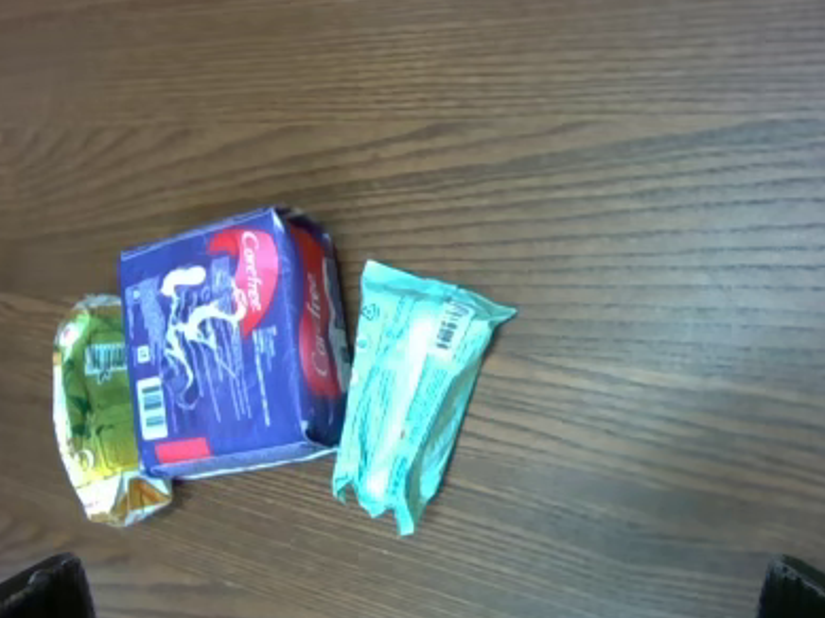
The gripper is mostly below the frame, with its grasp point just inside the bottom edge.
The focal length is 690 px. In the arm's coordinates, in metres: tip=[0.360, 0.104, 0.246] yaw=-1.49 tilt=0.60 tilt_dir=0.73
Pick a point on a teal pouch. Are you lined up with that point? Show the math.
Teal pouch: pixel (429, 323)
Where the gripper would land, going straight down: (625, 432)
Offset right in the picture ≈ -0.093 m
Offset up in the picture ≈ 0.053 m
Picture right, in the arm's axes = (cos(yaw), sin(yaw)) = (cos(-1.49), sin(-1.49)) = (0.081, -0.997)
Picture up, in the arm's axes = (-sin(yaw), cos(yaw)) = (0.997, 0.081)
Move = offset right × picture right + offset up × picture up = -0.093 × (0.081, -0.997) + 0.053 × (0.997, 0.081) = (0.045, 0.097) m
New position = tip + move = (0.360, 0.104) + (0.045, 0.097) = (0.405, 0.201) m
Length of the move = √(0.045² + 0.097²) = 0.107 m
Lined up (within 0.02 m)? 0.107 ≥ 0.02, so no
